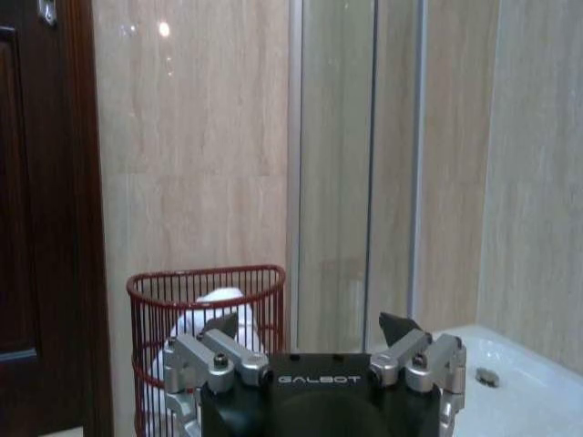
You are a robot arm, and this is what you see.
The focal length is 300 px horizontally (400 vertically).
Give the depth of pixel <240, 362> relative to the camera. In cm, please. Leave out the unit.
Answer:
13.2
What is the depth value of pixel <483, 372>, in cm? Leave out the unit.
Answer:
100.9
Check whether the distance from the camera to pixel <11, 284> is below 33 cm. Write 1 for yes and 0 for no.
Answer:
0
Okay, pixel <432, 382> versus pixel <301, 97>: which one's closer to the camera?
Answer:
pixel <432, 382>
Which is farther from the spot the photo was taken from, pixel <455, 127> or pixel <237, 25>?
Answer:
pixel <455, 127>
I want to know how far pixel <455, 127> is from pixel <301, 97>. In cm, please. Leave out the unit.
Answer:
66.5
